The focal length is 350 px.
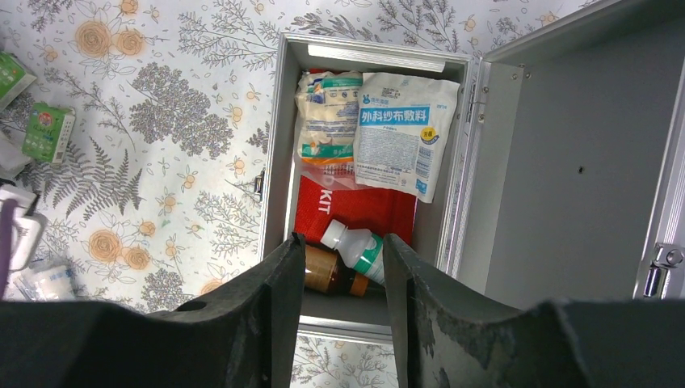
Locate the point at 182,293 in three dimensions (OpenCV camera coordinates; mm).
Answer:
(-199, 117, 424)

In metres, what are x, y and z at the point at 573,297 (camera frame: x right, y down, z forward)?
(0.137, 0.060, 0.207)

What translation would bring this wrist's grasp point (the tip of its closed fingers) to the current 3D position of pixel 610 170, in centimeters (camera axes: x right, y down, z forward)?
(14.6, -3.4, 4.0)

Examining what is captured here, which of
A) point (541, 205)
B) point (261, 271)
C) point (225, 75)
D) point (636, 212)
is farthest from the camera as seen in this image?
point (225, 75)

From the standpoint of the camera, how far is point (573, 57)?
8.93 inches

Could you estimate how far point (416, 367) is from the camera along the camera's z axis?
80 mm

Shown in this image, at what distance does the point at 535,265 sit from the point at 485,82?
145 mm

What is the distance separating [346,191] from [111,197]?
28.0 centimetres

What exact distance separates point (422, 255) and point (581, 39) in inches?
8.60

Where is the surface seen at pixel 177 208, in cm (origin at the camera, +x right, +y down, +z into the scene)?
(-20.0, 1.3, 41.2)

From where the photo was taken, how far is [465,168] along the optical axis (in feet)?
0.94

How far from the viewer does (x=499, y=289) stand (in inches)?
11.18

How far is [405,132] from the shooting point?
333mm

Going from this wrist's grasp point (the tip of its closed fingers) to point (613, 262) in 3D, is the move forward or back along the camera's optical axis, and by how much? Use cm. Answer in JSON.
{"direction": "forward", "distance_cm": 3.1}

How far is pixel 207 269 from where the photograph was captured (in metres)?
0.42

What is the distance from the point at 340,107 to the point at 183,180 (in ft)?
0.67

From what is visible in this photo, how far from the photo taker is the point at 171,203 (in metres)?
0.41

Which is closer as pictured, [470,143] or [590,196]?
[590,196]

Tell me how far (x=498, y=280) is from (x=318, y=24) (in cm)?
32.1

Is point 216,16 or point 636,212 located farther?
point 216,16

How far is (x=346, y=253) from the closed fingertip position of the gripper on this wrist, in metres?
0.22

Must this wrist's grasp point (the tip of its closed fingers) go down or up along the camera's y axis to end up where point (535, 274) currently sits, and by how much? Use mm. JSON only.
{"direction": "down", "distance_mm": 36}

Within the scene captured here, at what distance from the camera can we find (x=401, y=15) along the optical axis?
0.39 metres

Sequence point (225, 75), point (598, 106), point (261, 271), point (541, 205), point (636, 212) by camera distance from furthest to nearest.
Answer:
point (225, 75), point (541, 205), point (598, 106), point (636, 212), point (261, 271)

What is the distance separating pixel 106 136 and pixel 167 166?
7.8 cm

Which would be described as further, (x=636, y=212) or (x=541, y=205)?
(x=541, y=205)

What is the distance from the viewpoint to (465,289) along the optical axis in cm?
8.7
